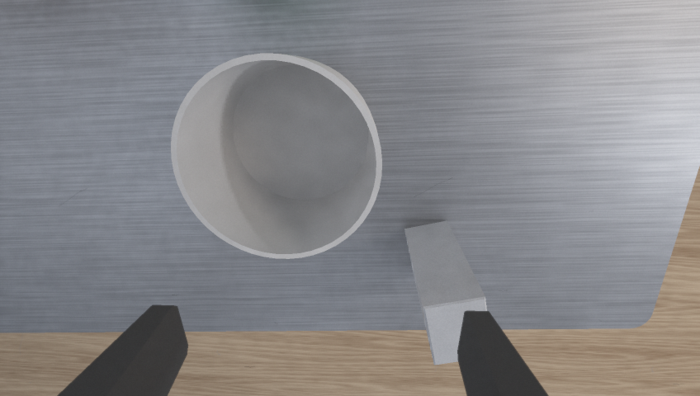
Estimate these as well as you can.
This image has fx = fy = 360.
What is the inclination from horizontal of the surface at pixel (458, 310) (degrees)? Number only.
0

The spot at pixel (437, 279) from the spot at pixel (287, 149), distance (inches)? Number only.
4.6

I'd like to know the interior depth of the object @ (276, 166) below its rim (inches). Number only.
2.6

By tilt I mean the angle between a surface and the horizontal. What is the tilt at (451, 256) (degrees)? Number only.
90

